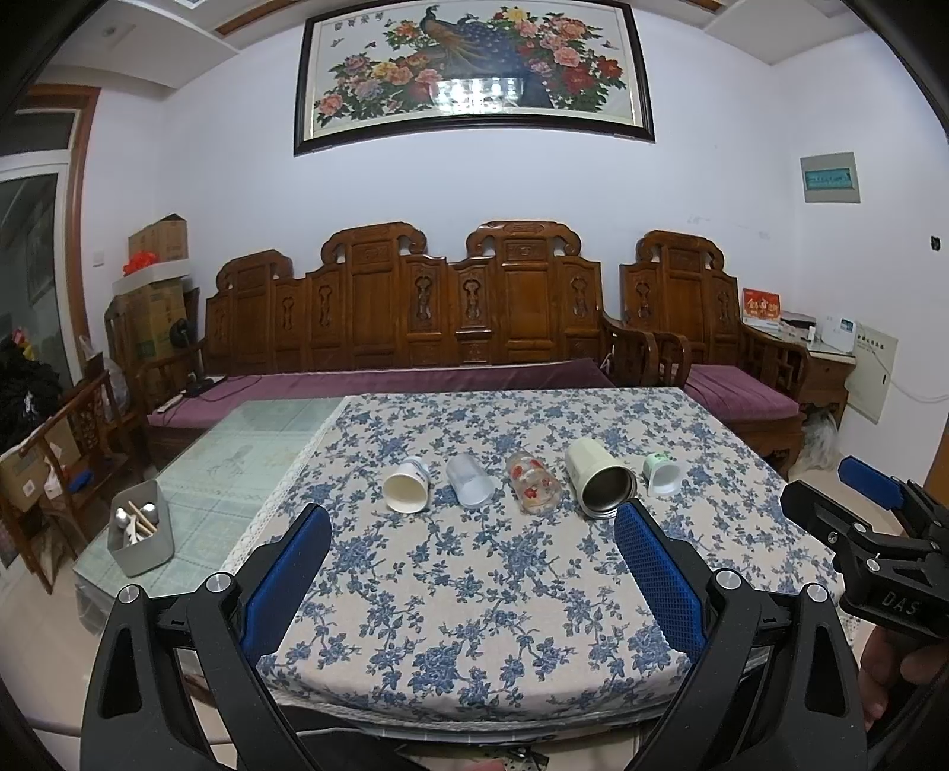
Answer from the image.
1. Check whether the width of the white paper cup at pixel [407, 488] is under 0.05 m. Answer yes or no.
no
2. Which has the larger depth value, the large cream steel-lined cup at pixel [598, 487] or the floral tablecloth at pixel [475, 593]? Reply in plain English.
The farther one is the large cream steel-lined cup.
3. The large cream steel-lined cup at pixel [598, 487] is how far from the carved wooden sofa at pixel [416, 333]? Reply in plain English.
Somewhere around 1.269 m.
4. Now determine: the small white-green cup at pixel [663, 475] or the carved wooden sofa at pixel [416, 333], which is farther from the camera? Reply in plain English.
The carved wooden sofa is further.
